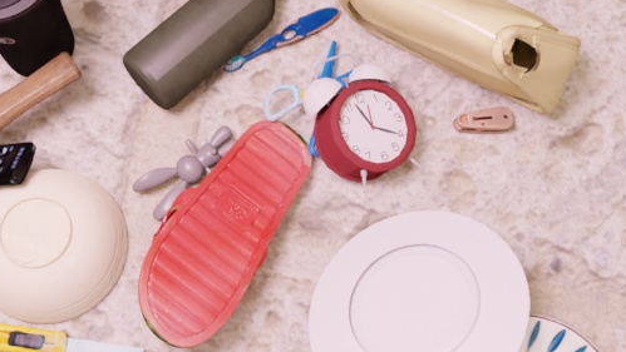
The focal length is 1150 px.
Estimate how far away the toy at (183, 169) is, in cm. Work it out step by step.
Edge pixels: (232, 131), (153, 214)
True size across the line of sight ≈ 11.3 cm
Size in pixels = √((232 − 153)² + (214 − 131)²) = 115 px
Depth = focal length × true size / size in pixels = 1150 × 11.3 / 115 = 113.0 cm
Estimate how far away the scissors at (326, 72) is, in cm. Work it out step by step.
Edge pixels: (335, 39), (271, 120)
True size across the line of sight ≈ 10.3 cm
Size in pixels = √((335 − 271)² + (120 − 39)²) = 103 px
Depth = focal length × true size / size in pixels = 1150 × 10.3 / 103 = 115.0 cm
